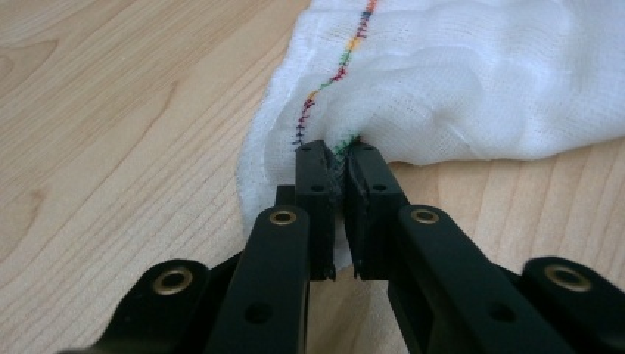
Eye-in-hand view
For the cloth at (457, 81) versus the spot at (226, 70), closer to the camera is the cloth at (457, 81).
For the spot at (507, 323) versus the spot at (215, 257), closer to the camera is the spot at (507, 323).
For the spot at (366, 44) versus the spot at (136, 323), closer to the camera is the spot at (136, 323).
